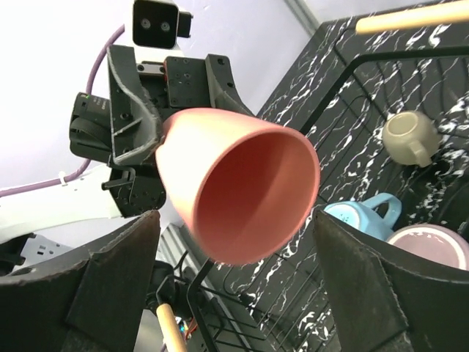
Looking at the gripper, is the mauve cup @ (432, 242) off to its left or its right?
right
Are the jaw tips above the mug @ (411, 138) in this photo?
no
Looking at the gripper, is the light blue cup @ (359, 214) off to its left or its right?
right
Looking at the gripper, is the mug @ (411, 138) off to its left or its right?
right
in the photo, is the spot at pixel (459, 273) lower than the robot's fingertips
yes
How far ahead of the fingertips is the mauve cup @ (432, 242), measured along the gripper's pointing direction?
4.4 cm
